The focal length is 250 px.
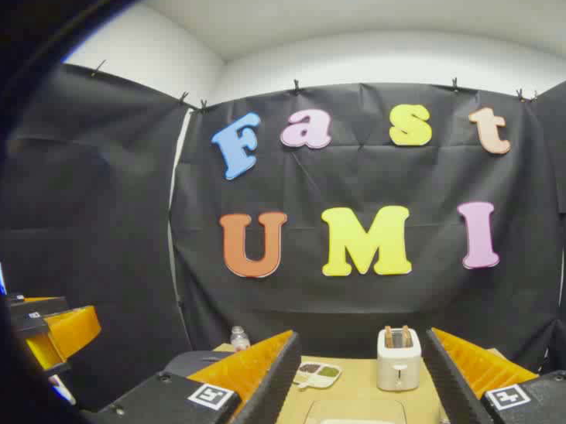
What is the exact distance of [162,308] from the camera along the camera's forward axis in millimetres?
974

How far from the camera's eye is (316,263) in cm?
98.2

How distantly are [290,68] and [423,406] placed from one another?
6.499 feet

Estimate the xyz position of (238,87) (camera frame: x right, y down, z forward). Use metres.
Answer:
(-0.369, -0.949, 1.482)

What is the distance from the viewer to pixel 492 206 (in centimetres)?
77.2

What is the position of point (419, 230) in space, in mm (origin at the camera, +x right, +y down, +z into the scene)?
(544, 81, 889)

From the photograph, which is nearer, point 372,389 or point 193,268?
point 372,389

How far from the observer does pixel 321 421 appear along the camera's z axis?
1.303 feet

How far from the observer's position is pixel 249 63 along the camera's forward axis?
155.5 cm

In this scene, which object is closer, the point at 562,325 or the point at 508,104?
the point at 562,325

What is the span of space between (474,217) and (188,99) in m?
1.577

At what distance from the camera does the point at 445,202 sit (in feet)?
2.876

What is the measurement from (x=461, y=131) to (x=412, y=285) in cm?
87.5

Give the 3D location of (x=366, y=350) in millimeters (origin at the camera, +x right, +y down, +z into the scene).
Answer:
(302, 638, 818)

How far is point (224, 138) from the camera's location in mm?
1152

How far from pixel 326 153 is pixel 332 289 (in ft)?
2.191

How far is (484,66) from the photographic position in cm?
99.3

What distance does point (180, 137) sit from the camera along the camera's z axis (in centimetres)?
115.8

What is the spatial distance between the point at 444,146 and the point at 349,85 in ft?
2.051

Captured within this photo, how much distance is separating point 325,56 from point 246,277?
62.58 inches

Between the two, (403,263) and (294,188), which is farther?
(294,188)
